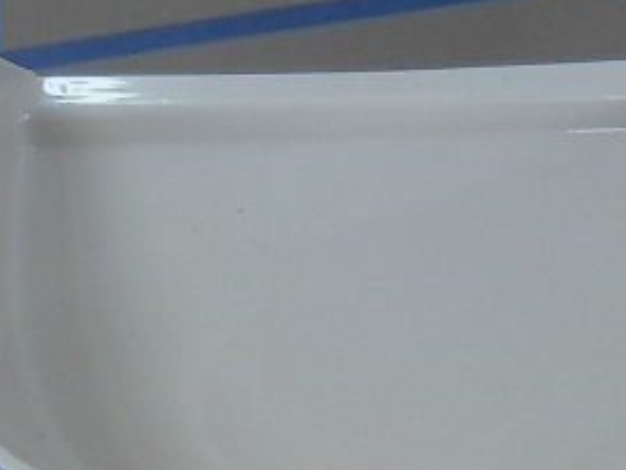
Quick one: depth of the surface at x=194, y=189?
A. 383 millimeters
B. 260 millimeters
B

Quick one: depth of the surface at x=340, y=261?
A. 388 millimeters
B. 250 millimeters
B

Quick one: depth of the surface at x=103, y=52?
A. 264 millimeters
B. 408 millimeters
B

